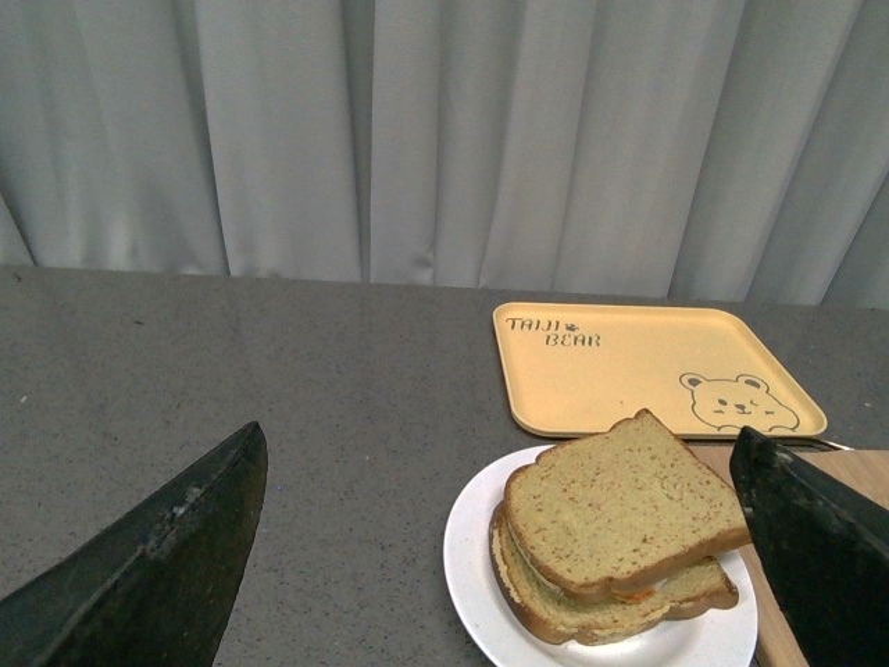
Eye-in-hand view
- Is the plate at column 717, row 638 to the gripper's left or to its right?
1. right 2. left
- 1. right
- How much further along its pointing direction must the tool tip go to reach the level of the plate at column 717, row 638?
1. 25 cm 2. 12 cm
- 2. 12 cm
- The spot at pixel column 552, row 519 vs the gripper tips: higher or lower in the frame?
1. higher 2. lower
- 2. lower
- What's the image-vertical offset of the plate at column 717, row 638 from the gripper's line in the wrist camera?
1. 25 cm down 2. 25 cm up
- 1. 25 cm down
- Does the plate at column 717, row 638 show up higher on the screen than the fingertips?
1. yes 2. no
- 2. no
